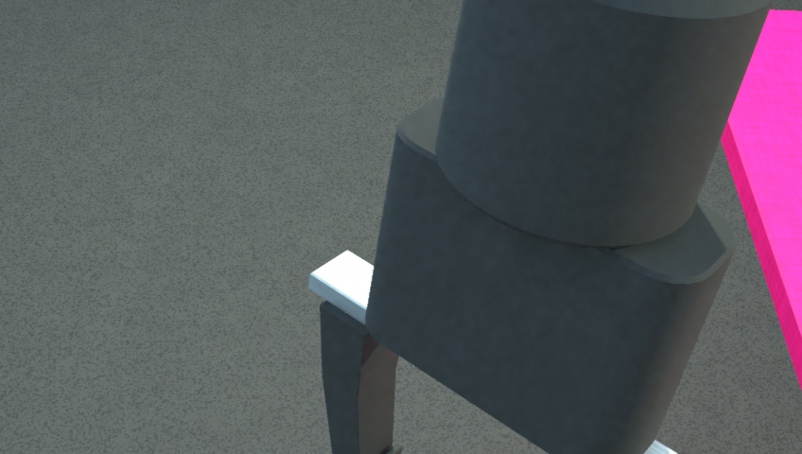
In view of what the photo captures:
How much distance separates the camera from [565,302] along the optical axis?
22.1cm

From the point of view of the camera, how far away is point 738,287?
6.558 feet

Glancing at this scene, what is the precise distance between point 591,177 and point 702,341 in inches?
69.89

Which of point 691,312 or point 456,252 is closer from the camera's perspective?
point 691,312

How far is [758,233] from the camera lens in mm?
869

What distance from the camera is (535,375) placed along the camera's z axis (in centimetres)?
23.5

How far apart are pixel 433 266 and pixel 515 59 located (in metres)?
0.066

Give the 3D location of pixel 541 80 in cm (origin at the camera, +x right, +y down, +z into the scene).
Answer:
(2.5, -2.6, 18.8)

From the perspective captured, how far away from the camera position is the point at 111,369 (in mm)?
1803

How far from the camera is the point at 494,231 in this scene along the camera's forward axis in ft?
0.739

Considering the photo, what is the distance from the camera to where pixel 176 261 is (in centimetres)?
202.1

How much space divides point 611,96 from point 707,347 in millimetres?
1779

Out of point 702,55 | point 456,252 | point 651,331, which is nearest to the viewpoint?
point 702,55

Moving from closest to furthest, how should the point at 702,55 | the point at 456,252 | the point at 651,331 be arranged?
the point at 702,55 < the point at 651,331 < the point at 456,252

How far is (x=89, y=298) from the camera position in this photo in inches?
76.27

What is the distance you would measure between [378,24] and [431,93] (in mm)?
356

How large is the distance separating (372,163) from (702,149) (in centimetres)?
208.9

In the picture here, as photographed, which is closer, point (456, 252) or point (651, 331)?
point (651, 331)

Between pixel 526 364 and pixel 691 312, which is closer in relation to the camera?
pixel 691 312

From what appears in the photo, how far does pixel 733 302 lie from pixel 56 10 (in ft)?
6.122

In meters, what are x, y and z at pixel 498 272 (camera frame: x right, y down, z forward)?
(0.021, 0.010, 0.229)

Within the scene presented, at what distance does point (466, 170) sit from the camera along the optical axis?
209mm

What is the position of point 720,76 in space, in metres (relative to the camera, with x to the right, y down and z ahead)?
(0.057, -0.027, 0.188)
